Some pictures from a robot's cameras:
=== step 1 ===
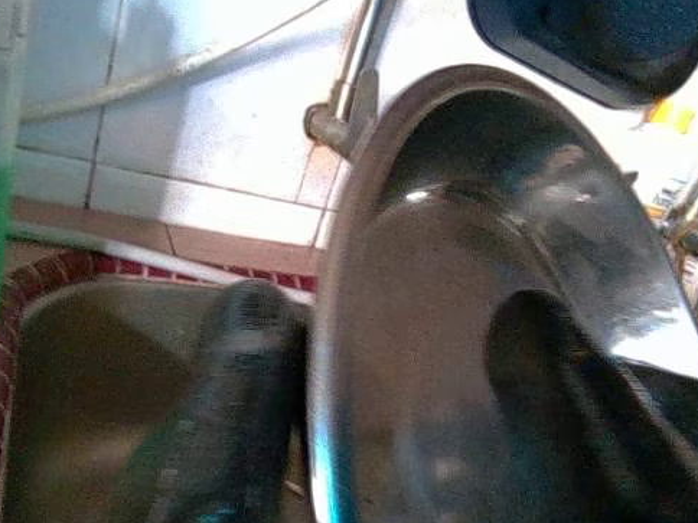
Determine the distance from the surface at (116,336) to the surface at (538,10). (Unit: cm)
roughly 40.2 centimetres
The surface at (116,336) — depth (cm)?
roughly 37.6 centimetres
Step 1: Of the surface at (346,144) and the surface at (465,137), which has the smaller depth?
the surface at (465,137)
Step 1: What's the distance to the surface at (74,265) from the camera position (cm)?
roughly 35.3 centimetres
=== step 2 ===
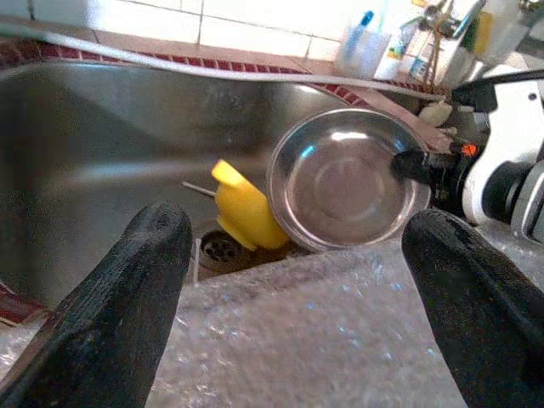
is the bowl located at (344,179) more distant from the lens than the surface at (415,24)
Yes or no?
no
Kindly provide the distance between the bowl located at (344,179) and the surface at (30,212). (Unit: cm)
roughly 30.9 centimetres
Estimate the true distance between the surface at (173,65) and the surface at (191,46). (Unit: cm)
roughly 8.5 centimetres
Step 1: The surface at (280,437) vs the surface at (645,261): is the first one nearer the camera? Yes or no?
yes
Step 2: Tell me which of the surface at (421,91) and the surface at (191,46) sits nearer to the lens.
the surface at (191,46)
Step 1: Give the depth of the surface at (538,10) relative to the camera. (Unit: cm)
roughly 46.4 centimetres
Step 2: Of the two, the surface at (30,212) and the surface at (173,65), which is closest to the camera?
the surface at (30,212)
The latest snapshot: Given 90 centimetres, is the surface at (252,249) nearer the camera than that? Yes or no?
yes
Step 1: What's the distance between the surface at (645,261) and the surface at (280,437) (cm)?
roughly 16.0 centimetres
